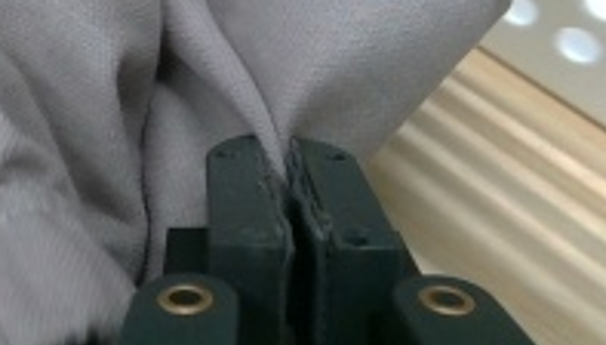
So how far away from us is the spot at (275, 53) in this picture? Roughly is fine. 13 cm
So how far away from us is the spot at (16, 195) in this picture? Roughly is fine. 11 cm
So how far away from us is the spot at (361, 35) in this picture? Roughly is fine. 12 cm
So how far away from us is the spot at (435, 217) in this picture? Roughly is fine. 16 cm
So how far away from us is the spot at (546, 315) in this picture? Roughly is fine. 15 cm
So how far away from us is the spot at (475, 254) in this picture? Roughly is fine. 15 cm
